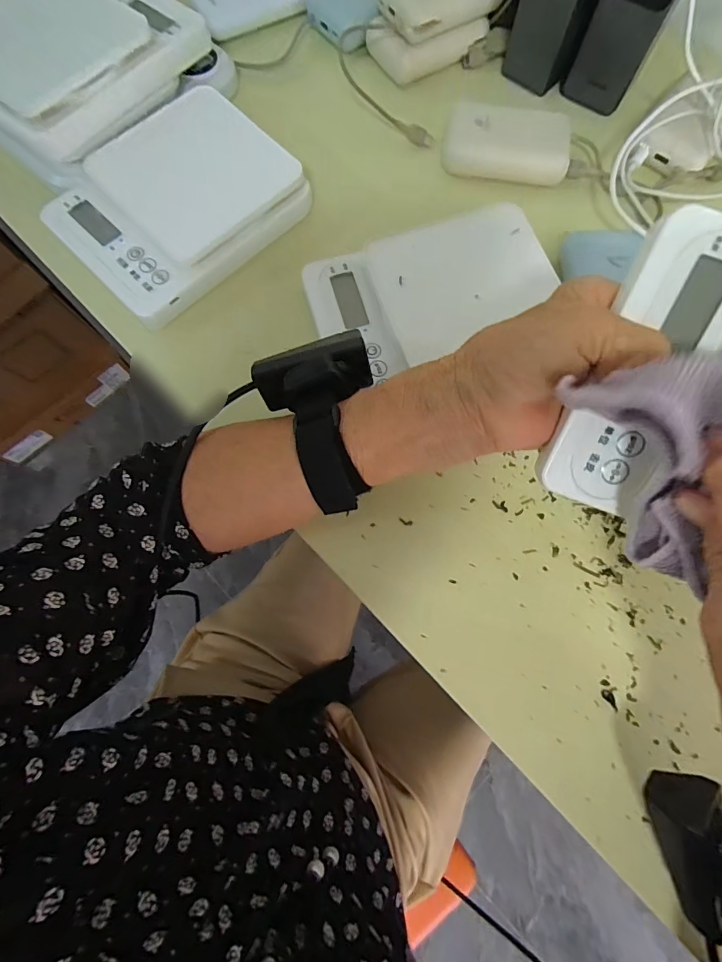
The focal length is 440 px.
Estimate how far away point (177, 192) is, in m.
0.32
